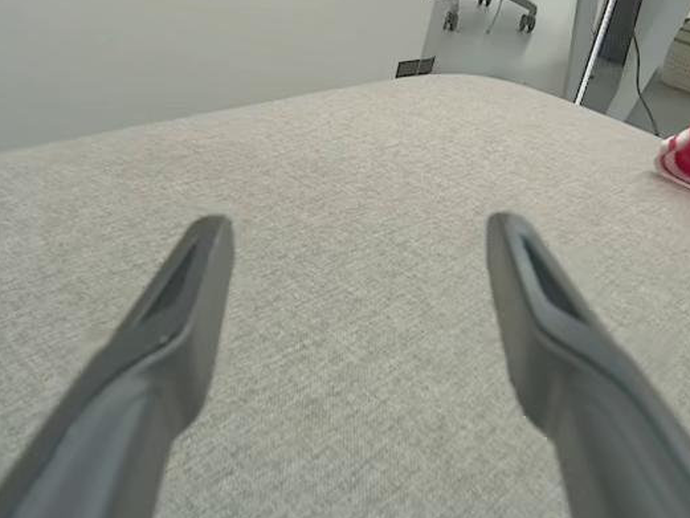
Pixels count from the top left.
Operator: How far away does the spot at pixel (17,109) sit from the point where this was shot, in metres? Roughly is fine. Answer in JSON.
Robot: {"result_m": 0.47}
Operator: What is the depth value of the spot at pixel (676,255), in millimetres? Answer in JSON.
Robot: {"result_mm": 297}
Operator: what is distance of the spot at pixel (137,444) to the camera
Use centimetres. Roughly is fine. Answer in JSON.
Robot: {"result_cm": 7}
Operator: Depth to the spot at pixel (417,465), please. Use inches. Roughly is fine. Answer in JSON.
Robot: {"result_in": 7}
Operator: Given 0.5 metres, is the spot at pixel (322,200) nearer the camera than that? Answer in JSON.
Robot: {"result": true}
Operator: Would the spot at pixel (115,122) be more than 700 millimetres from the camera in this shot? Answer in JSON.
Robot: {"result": false}
